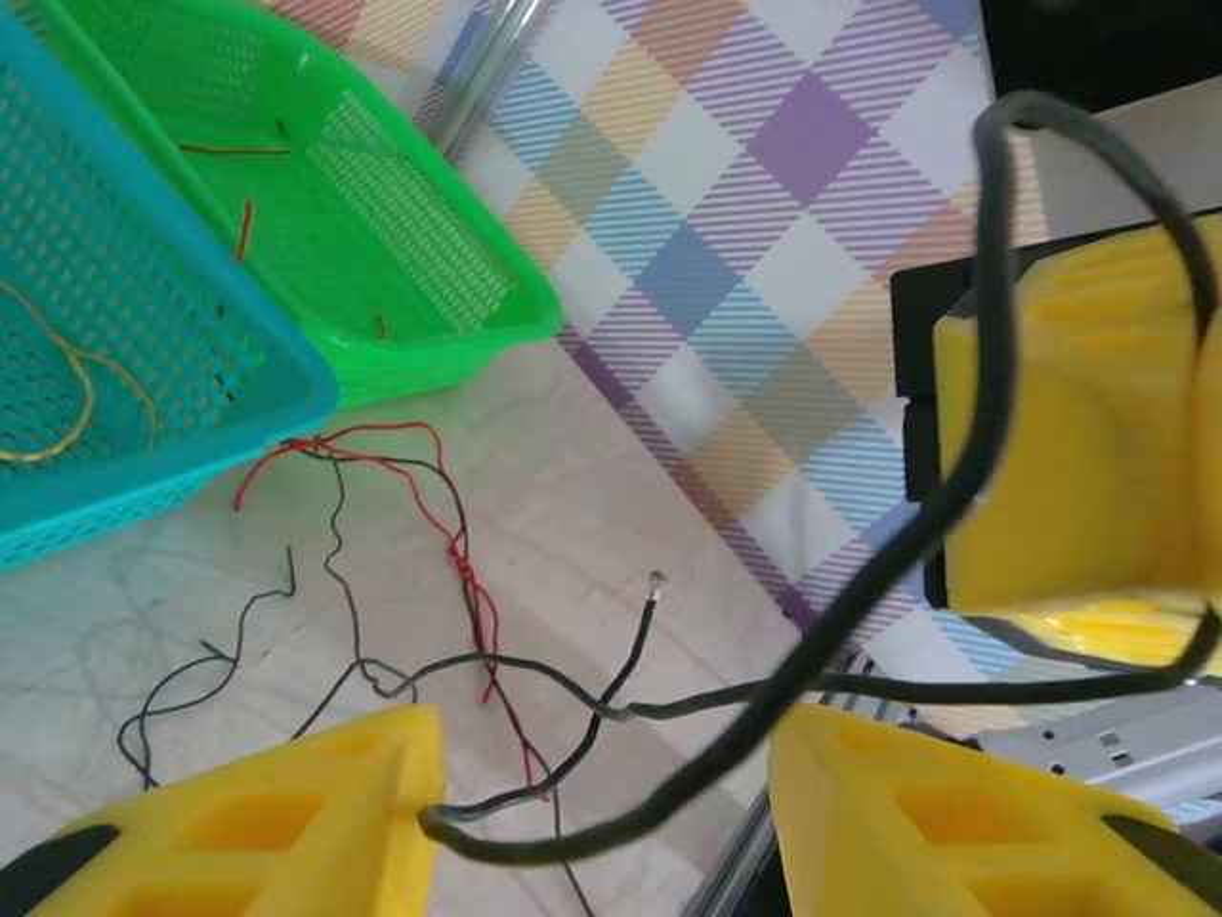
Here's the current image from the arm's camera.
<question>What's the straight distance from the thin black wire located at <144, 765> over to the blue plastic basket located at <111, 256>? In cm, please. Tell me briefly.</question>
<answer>Straight line: 25 cm.</answer>
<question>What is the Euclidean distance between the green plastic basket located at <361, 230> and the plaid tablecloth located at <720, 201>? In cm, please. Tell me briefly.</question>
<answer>34 cm or so.</answer>
